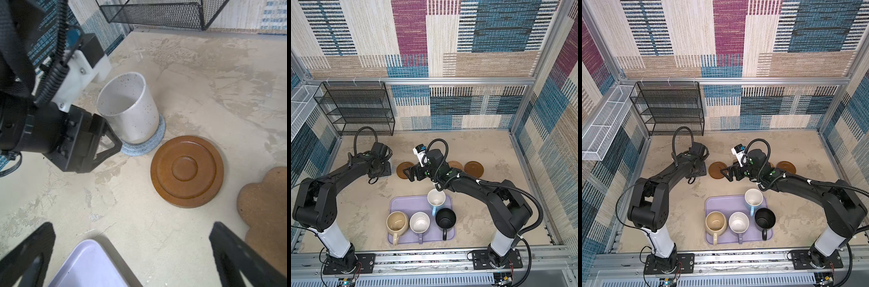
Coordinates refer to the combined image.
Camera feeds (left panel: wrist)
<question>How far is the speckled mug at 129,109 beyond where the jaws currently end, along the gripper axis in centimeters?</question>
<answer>16.6</answer>
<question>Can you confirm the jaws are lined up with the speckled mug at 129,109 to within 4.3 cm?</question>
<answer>Yes.</answer>
